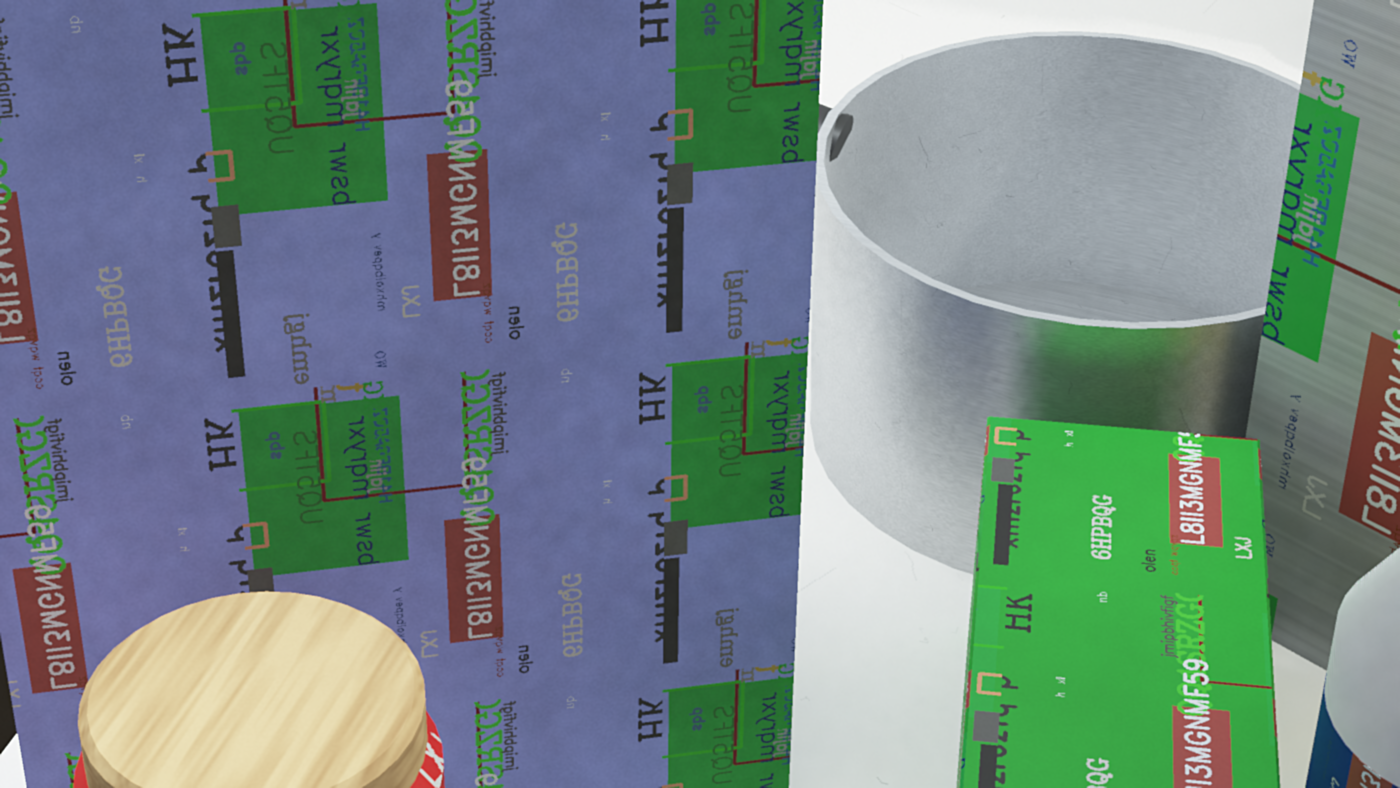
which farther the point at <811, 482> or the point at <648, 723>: The point at <811, 482>
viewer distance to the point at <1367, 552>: 76 centimeters
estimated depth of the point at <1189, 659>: 68 centimeters
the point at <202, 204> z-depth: 61 centimeters
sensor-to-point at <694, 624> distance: 71 centimeters
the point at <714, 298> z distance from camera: 65 centimeters
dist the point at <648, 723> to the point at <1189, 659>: 14 centimeters
